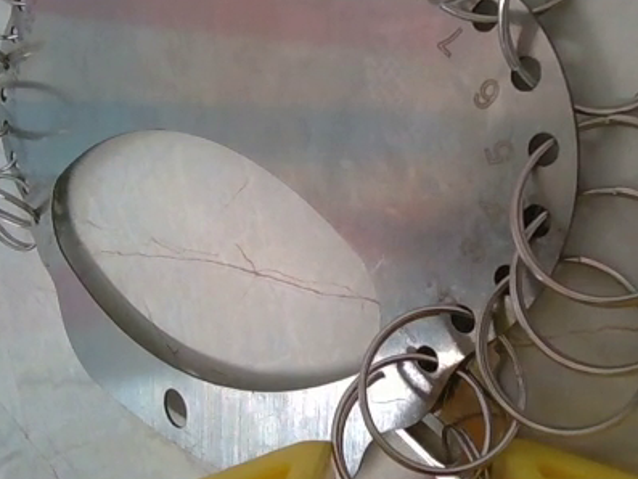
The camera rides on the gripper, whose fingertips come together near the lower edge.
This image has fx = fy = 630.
To be level with the small silver key located at (433, 439), the gripper must still advance 8mm.
The left/right displacement of the small silver key located at (433, 439) relative to the tool tip is 3mm right.
